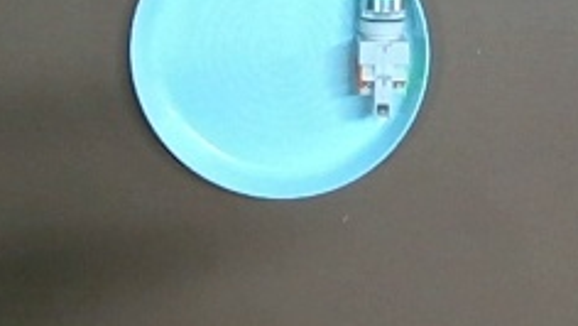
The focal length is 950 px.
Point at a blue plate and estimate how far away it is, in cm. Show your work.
Location: (243, 28)
Edge pixels: (131, 52), (427, 52)
Size in the image = 427 − 131 = 296 px
Real size ≈ 18.5 cm
Depth = focal length × real size / size in the image = 950 × 18.5 / 296 = 59.4 cm
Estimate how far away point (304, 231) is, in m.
0.630
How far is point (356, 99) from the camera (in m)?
0.610
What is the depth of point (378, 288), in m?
0.639
